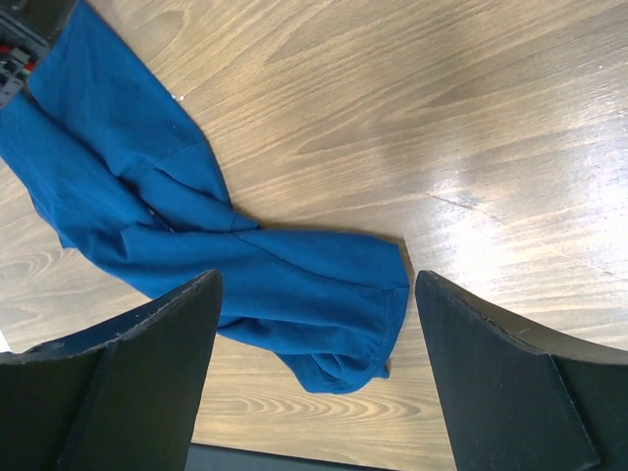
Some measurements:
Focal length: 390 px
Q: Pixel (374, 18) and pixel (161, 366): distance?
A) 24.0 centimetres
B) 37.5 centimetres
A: A)
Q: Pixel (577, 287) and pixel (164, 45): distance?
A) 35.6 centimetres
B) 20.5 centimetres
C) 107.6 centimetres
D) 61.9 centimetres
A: A)
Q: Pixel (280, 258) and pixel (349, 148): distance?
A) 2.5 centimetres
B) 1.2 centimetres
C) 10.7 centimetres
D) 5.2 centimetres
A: C)
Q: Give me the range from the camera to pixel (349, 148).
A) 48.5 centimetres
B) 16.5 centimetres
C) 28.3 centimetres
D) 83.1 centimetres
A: C)
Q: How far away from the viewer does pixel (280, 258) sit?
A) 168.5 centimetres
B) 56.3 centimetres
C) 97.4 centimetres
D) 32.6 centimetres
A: D)
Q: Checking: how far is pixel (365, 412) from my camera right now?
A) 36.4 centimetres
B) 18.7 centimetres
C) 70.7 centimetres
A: A)
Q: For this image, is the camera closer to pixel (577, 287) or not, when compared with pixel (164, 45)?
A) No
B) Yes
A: B)
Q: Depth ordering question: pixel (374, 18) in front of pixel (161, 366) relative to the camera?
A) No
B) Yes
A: A)
